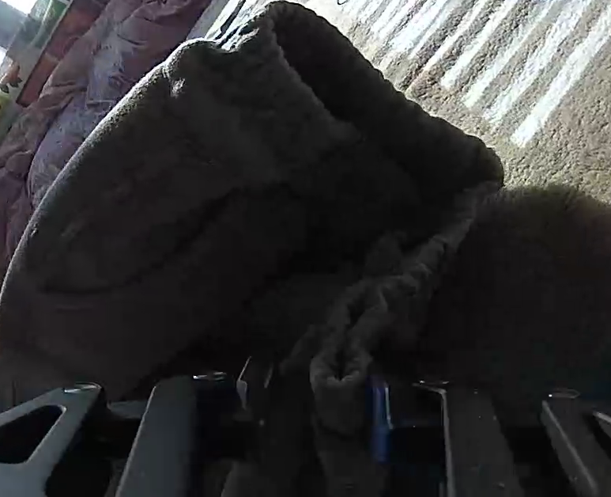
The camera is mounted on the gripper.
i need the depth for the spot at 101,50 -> That's 144.2 centimetres.
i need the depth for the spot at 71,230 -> That's 13.1 centimetres.
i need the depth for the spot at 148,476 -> That's 6.8 centimetres.
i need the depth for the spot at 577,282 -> That's 14.6 centimetres.
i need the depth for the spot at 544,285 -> That's 15.6 centimetres.
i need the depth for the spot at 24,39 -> That's 152.6 centimetres.
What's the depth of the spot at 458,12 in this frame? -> The depth is 26.7 centimetres.
